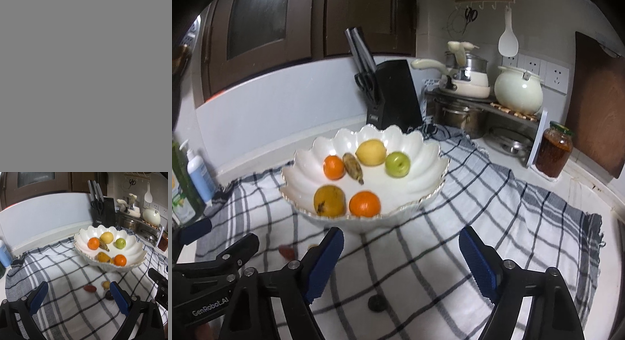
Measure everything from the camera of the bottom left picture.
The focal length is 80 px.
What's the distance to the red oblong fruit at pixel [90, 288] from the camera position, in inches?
7.4 in
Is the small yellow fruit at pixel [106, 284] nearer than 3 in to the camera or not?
no
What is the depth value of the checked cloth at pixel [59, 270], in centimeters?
25.0 cm
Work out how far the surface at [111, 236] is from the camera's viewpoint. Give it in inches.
13.3 in
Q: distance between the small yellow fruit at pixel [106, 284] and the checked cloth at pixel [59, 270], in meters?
0.153 m
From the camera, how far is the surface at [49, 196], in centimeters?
26.5 cm
